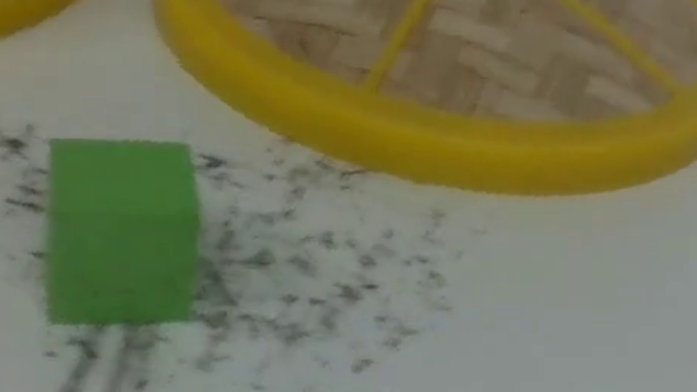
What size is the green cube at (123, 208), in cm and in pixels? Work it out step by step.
Physical size ≈ 4.6 cm
Edges: (120, 322), (126, 142)
Apparent size = sqrt((126 - 120)^2 + (322 - 142)^2) = 180 px
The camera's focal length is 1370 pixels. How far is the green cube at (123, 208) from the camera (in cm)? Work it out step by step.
Distance from the camera = focal length * physical size / apparent size = 1370 * 4.6 / 180 = 35.0 cm
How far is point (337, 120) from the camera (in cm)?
42.9
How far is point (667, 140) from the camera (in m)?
0.459
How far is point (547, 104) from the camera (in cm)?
44.8
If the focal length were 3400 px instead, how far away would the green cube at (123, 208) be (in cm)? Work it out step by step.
Distance from the camera = focal length * physical size / apparent size = 3400 * 4.6 / 180 = 86.9 cm
